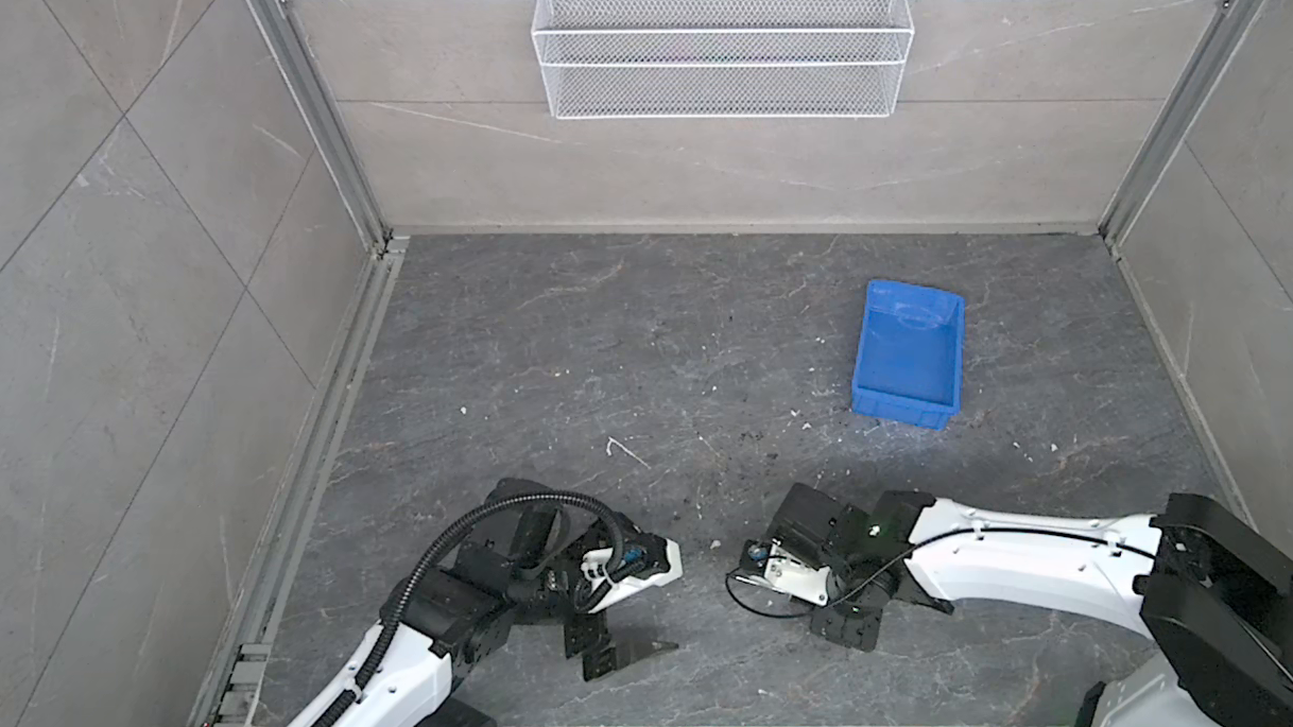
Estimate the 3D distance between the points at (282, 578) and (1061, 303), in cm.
109.9
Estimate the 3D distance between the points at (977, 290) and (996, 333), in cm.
8.3
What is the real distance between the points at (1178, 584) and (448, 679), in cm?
49.0
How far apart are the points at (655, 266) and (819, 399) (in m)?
0.34
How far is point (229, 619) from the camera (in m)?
0.90
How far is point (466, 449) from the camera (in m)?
0.99
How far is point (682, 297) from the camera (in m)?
1.15
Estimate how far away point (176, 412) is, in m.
0.82
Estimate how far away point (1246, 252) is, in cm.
98.5
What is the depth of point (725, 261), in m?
1.20
